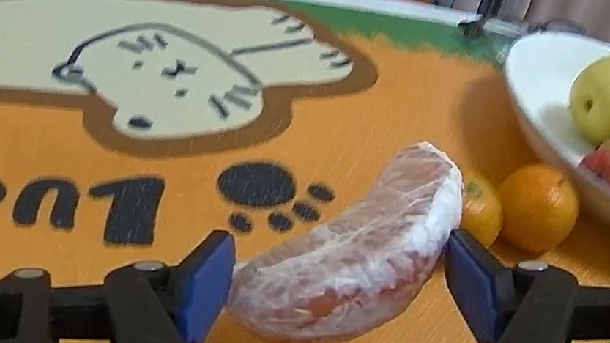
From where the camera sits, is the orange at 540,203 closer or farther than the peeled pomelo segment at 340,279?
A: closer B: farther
B

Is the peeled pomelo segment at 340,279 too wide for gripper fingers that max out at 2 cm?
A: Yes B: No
A

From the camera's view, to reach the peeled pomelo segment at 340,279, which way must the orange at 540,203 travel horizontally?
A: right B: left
B

